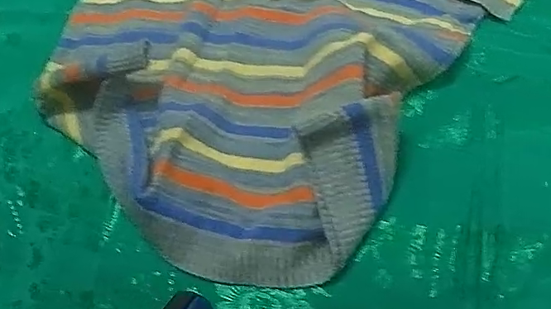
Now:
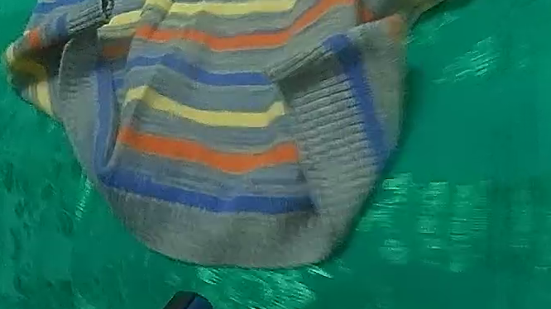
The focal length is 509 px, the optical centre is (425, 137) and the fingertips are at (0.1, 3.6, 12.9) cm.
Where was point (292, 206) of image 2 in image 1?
[306, 236]
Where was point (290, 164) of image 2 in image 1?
[306, 204]
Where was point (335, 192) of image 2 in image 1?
[342, 228]
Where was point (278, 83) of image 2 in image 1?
[299, 138]
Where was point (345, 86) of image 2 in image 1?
[354, 145]
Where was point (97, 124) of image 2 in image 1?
[130, 156]
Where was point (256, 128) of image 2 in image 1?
[274, 173]
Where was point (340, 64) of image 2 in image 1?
[352, 126]
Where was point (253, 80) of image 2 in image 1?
[271, 133]
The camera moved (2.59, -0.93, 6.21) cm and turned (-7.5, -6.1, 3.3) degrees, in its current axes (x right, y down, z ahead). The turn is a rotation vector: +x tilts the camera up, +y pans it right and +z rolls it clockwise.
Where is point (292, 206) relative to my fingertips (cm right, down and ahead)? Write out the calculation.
Match in image 1: (306, 236)
Lens distortion: small
With the camera's turn undone = (306, 236) rotated by (7.5, 6.1, -3.3) degrees = (367, 172)
Disparity in x = 367 - 292 = 75 px
Pixels from centre = 367 - 425 = -58 px
Depth = (focal length × move right - pixels from centre × move ahead) / disparity = (509 × 2.59 - (-58) × 6.21) / 75 = (1318.31 - (-360.18)) / 75 = 1678.49 / 75 = 22.4 cm
Right of the camera ≈ -6.1 cm
Down from the camera ≈ 3.1 cm
From the fingertips = (right, down, depth) - fingertips = (-6.1, 3.1, 22.4) - (0.1, 3.6, 12.9) = (-6.2, -0.5, 9.5) cm
Would closing now pinch that exact spot? no
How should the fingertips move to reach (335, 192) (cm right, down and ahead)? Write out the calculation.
Match in image 1: (342, 228)
Lens distortion: small
With the camera's turn undone = (342, 228) rotated by (7.5, 6.1, -3.3) degrees = (401, 163)
Disparity in x = 401 - 335 = 66 px
Pixels from centre = 401 - 425 = -24 px
Depth = (focal length × move right - pixels from centre × move ahead) / disparity = (509 × 2.59 - (-24) × 6.21) / 66 = (1318.31 - (-149.04)) / 66 = 1467.35 / 66 = 22.2 cm
Right of the camera = (x - centre x) × depth / focal length = (335 - 425) × 22.2 / 509 = -3.9 cm
Down from the camera = (y - centre y) × depth / focal length = (192 - 137) × 22.2 / 509 = 2.4 cm
From the fingertips = (right, down, depth) - fingertips = (-3.9, 2.4, 22.2) - (0.1, 3.6, 12.9) = (-4.0, -1.2, 9.3) cm
Would closing now pinch that exact spot? no
